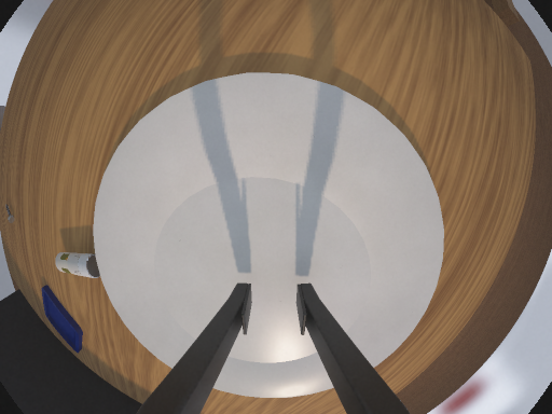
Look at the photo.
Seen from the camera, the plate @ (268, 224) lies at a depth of 11.4 cm.
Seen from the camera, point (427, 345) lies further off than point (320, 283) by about 2.1 cm.
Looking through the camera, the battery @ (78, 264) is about 10.9 cm away.
